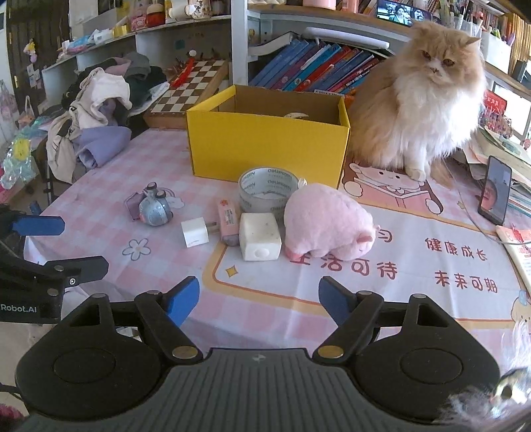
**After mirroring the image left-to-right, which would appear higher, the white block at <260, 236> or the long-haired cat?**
the long-haired cat

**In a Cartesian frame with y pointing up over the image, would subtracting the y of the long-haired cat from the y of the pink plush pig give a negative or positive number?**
negative

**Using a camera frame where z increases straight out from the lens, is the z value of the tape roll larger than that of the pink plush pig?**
yes

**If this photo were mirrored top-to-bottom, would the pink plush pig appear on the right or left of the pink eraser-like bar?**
right

